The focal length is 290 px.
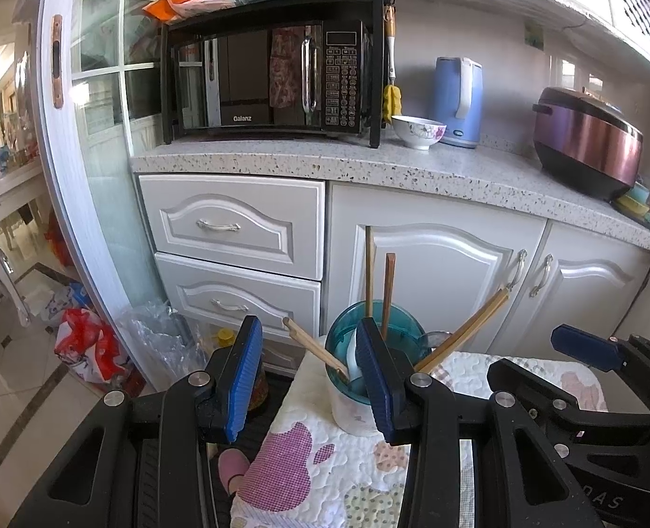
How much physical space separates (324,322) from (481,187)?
0.478 meters

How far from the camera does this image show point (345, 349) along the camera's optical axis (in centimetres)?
34.3

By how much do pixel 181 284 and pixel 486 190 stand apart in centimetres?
74.7

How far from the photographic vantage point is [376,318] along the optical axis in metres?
0.342

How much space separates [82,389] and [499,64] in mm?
1883

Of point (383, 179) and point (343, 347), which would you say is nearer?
point (343, 347)

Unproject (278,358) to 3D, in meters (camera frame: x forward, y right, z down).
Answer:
(0.839, -0.137, 0.285)

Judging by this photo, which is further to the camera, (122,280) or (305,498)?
(122,280)

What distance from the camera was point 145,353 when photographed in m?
0.650

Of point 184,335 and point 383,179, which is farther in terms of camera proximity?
point 184,335

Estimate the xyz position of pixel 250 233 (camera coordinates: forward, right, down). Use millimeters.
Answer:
(586, -154, -63)

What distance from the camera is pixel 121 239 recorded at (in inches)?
23.96

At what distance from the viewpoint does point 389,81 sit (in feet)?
2.056

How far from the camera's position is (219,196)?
1.818 feet

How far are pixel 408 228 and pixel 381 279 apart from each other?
0.129 meters

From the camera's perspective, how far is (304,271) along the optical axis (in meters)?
0.611

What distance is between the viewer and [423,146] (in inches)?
22.25

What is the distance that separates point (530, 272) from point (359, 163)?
1.396ft

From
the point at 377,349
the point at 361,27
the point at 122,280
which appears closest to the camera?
the point at 377,349

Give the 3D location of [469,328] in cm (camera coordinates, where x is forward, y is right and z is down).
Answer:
(25.6, 14.2, 6.4)

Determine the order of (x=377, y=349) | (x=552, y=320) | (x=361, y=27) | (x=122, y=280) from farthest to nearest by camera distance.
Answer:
(x=122, y=280)
(x=552, y=320)
(x=361, y=27)
(x=377, y=349)

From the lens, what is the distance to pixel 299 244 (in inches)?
22.60

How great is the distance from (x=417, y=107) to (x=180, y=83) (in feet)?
2.233
